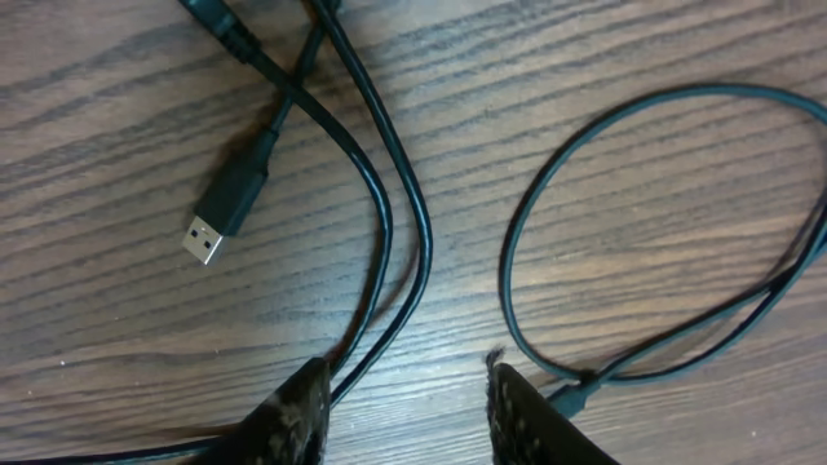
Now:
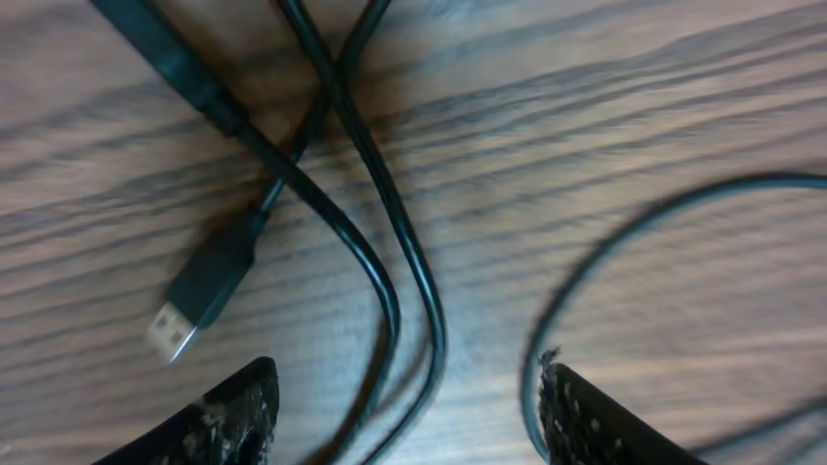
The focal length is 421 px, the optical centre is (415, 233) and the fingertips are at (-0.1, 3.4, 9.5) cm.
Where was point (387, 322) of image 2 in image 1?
[382, 230]
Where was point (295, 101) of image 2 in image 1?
[294, 36]
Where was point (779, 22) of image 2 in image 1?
out of view
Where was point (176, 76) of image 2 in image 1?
[199, 7]
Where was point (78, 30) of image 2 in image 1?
out of view
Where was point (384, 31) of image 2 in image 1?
out of view
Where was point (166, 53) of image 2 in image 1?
out of view
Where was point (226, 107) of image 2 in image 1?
[242, 37]
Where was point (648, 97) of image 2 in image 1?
[585, 21]
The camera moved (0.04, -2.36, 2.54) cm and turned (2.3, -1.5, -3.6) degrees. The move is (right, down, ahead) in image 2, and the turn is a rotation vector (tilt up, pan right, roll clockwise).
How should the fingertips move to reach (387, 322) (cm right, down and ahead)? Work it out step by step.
Match in image 1: (382, 230)
Lens distortion: small
With the camera's turn undone = (382, 230) rotated by (-2.3, 1.5, 3.6) degrees = (393, 245)
Shift in y = 245 - 322 = -77 px
Pixels from centre = 245 - 233 = 12 px
Depth = (focal length * move down - pixels from centre * move ahead) / shift = (421 * (-2.36) - 12 * 2.54) / (-77) = (-993.56 - 30.48) / (-77) = -1024.04 / (-77) = 13.3 cm
Right of the camera = (x - centre x) * depth / focal length = (387 - 415) * 13.3 / 421 = -0.9 cm
Down from the camera = (y - centre y) * depth / focal length = (322 - 233) * 13.3 / 421 = 2.8 cm
Offset = (right, down, depth) - fingertips = (-0.9, 2.8, 13.3) - (-0.1, 3.4, 9.5) = (-0.8, -0.6, 3.8) cm
Would the fingertips close on that exact spot? no
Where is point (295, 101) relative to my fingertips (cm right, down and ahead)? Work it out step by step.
Match in image 1: (294, 36)
Lens distortion: small
With the camera's turn undone = (294, 36) rotated by (-2.3, 1.5, 3.6) degrees = (320, 51)
Shift in y = 51 - 101 = -50 px
Pixels from centre = 51 - 233 = -182 px
Depth = (focal length * move down - pixels from centre * move ahead) / shift = (421 * (-2.36) - (-182) * 2.54) / (-50) = (-993.56 - (-462.28)) / (-50) = -531.28 / (-50) = 10.6 cm
Right of the camera = (x - centre x) * depth / focal length = (295 - 415) * 10.6 / 421 = -3.0 cm
Down from the camera = (y - centre y) * depth / focal length = (101 - 233) * 10.6 / 421 = -3.3 cm
Offset = (right, down, depth) - fingertips = (-3.0, -3.3, 10.6) - (-0.1, 3.4, 9.5) = (-2.9, -6.7, 1.1) cm
Would the fingertips close on that exact spot? no
